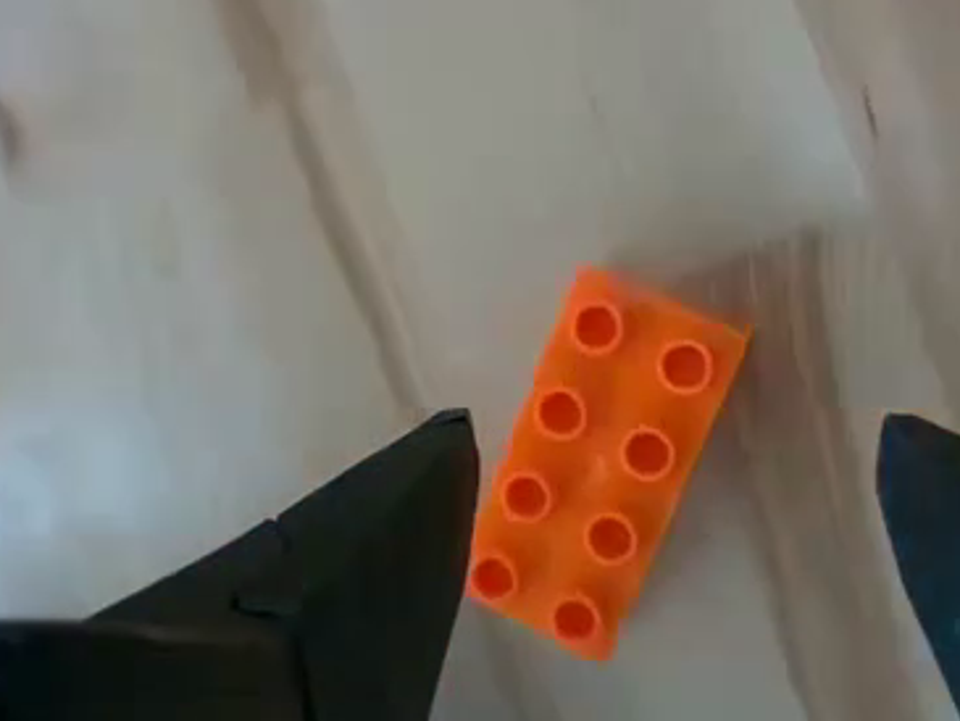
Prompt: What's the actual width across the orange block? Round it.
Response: 3 cm.

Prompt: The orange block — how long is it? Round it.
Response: 6 cm.

